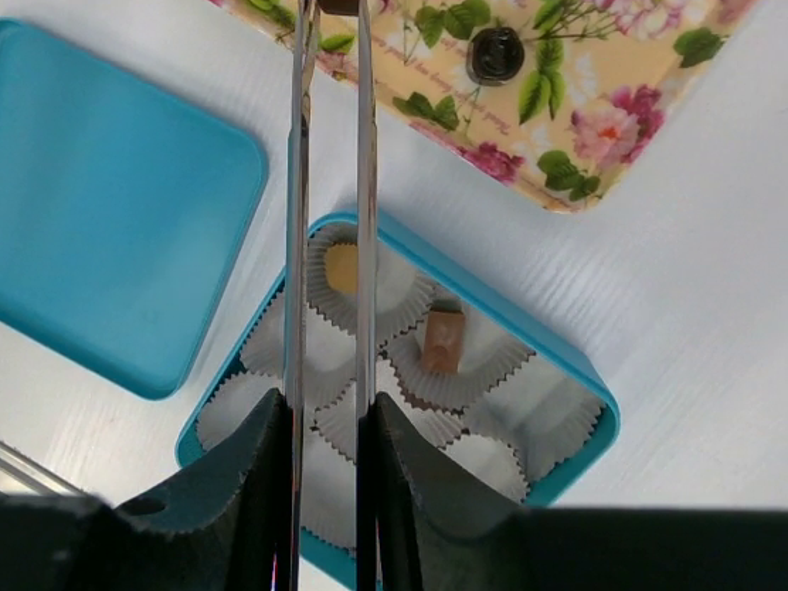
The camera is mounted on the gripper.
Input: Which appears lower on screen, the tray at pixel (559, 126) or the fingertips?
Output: the fingertips
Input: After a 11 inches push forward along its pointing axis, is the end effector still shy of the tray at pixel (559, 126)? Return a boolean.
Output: false
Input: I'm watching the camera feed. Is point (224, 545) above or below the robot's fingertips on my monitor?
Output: below
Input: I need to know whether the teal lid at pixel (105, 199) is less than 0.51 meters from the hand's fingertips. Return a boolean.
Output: true
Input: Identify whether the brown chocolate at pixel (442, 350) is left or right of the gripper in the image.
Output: right
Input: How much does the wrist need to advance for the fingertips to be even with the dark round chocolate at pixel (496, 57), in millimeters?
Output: 190 millimeters
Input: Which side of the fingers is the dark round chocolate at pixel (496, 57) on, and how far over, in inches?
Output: 3.1 inches to the right
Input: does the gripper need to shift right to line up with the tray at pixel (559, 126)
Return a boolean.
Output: true
